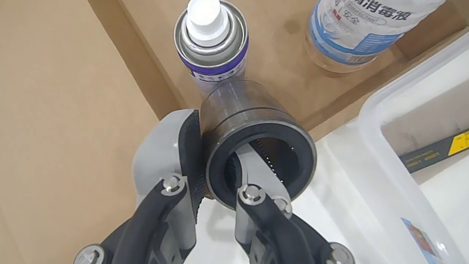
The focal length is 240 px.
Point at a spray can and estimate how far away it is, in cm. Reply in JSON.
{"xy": [211, 33], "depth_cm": 12.6}
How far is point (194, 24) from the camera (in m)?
0.122
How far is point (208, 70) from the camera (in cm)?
14.6
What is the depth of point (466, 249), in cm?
19.2
